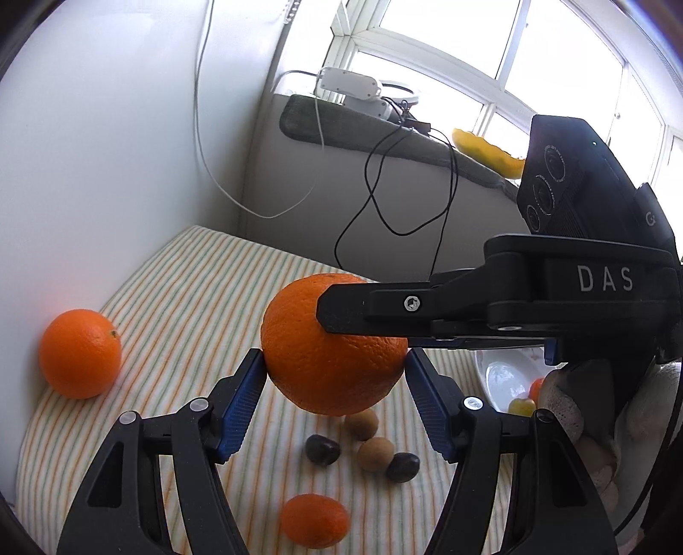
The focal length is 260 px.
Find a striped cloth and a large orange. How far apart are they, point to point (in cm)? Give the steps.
Striped cloth: at (188, 315), depth ≈ 21.1 cm
Large orange: at (331, 374), depth ≈ 9.5 cm
Gap in the image plane ≈ 13.3 cm
Depth gap = 21.1 - 9.5 = 11.6 cm
Straight-line distance = sqrt(gap in the image plane^2 + depth gap^2) = sqrt(13.3^2 + 11.6^2) = 17.6 cm
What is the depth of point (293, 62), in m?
0.384
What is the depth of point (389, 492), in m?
0.140
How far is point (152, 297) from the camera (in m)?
0.208
